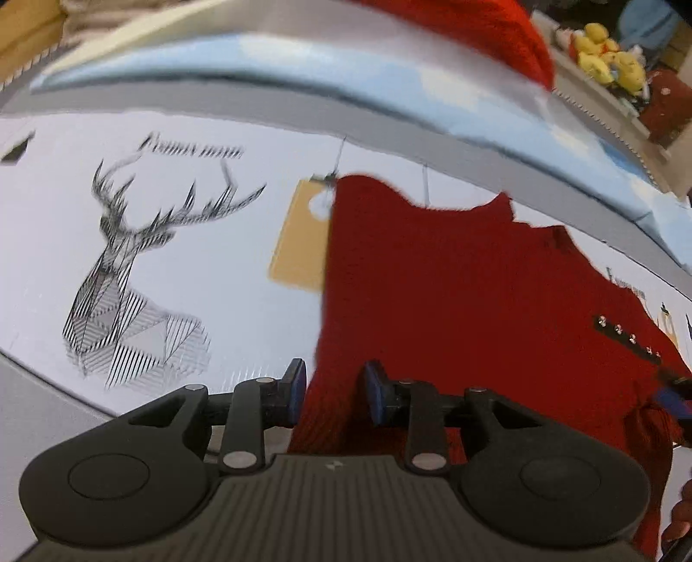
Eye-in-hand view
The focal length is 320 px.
Work out how far the spot at 309,270 is from the camera's viewpoint.
A: 51 centimetres B: 24 centimetres C: 108 centimetres
Answer: B
The dark red knit sweater at 454,281 or the light blue pillow at 388,86: which one is nearer the camera?
A: the dark red knit sweater B: the light blue pillow
Answer: A
Does the spot at 549,208 appear deeper in the image than the printed bedsheet at 215,281?
A: No B: Yes
Answer: B
what is distance of the spot at 516,163 to the camera
A: 41 centimetres B: 119 centimetres C: 70 centimetres
Answer: A
closest to cam between the spot at 571,313 and the spot at 254,388?
A: the spot at 254,388 B: the spot at 571,313
Answer: A
